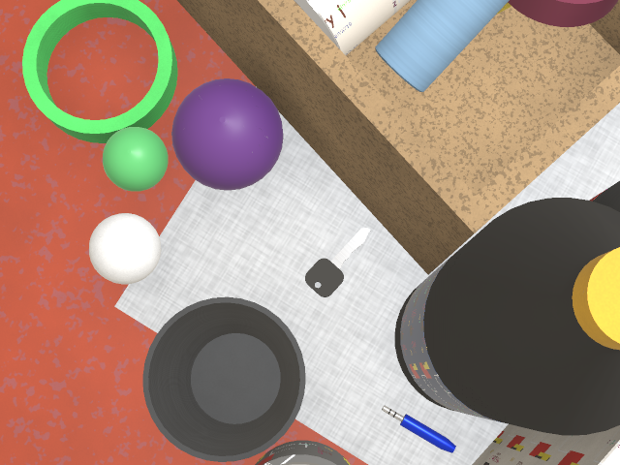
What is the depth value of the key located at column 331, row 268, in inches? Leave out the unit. 22.8
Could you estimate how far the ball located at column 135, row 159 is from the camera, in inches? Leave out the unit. 21.9
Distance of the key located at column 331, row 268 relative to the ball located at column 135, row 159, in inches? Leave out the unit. 5.4
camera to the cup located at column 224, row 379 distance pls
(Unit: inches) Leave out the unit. 22.4
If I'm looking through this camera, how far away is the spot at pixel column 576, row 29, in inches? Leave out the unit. 23.7
